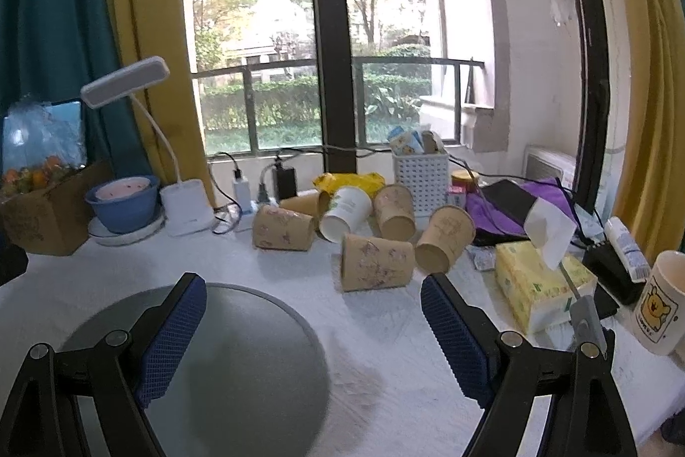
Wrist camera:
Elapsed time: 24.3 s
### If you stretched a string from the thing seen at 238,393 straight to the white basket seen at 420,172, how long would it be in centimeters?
43.4

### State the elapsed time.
The elapsed time is 24.3 s.

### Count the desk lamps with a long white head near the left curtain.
There is one desk lamp.

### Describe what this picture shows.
Two dark gripper fingers reach over a white-covered table holding tipped-over paper cups, a tissue box, a lamp and other household items in front of a window.

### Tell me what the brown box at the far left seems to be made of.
Cardboard

